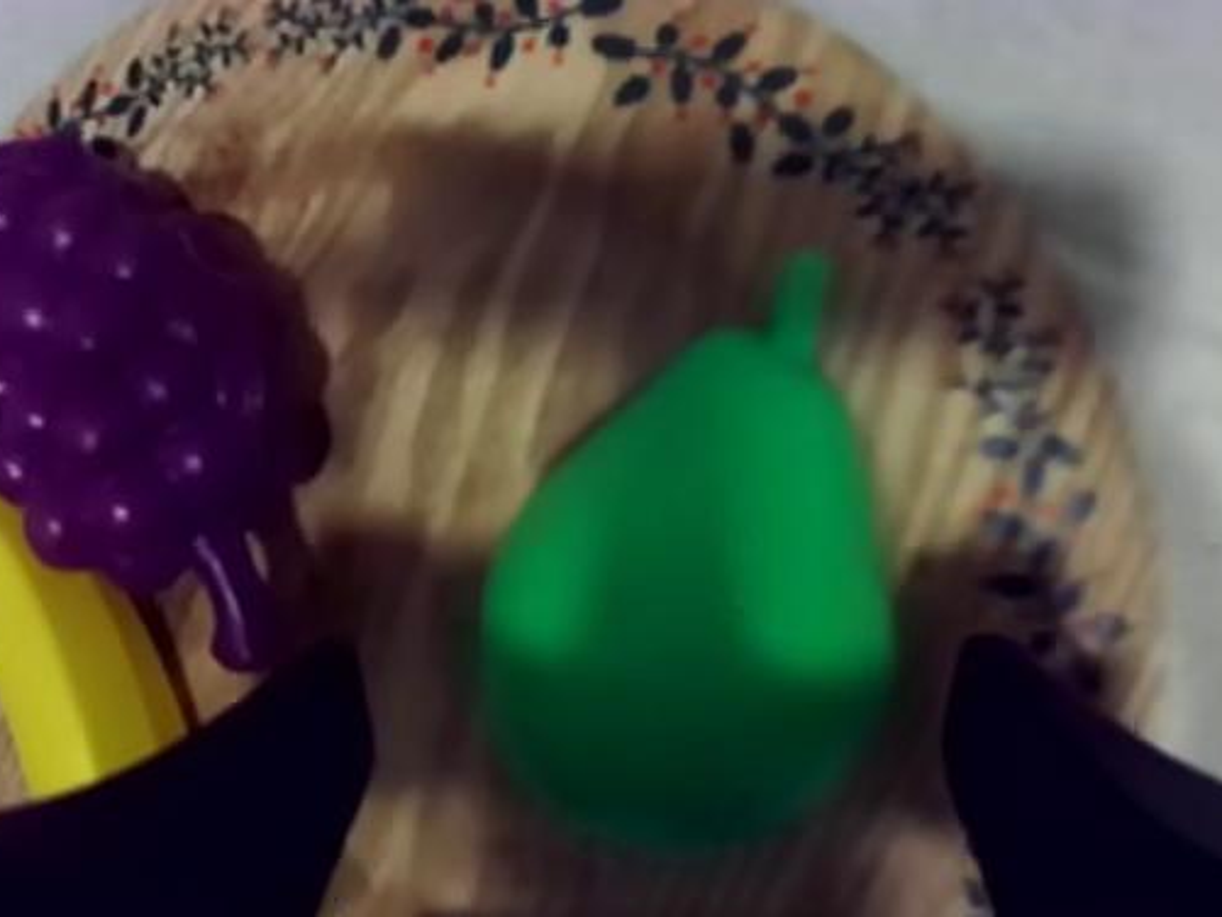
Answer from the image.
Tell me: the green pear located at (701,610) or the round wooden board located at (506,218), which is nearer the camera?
the green pear
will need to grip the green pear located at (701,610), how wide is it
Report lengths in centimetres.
5.8 centimetres
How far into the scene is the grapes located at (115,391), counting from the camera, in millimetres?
132 millimetres
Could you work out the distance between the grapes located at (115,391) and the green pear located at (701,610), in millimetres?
99 millimetres
